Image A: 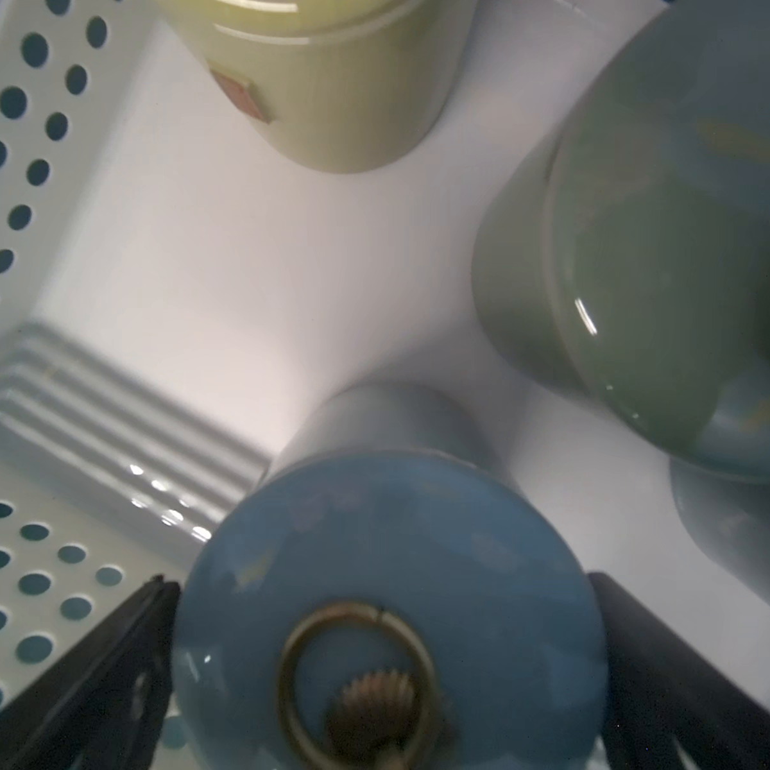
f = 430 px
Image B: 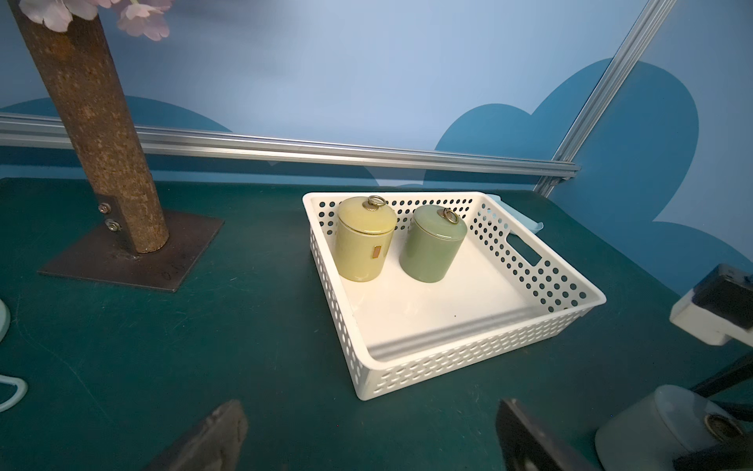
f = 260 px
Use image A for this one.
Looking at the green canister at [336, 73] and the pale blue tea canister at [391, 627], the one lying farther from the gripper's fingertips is the green canister.
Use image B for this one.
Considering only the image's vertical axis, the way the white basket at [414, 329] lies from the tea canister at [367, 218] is down.
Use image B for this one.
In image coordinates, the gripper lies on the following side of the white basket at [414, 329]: left.
